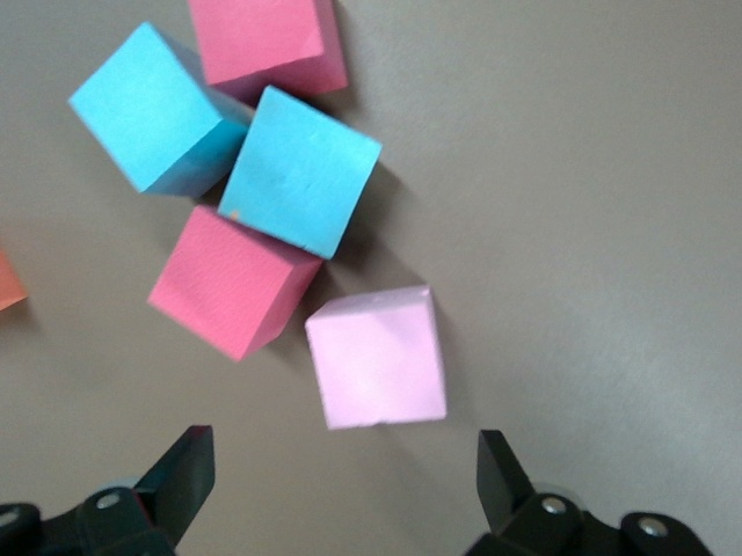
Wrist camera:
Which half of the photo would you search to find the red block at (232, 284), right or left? left
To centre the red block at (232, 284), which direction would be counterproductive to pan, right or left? right
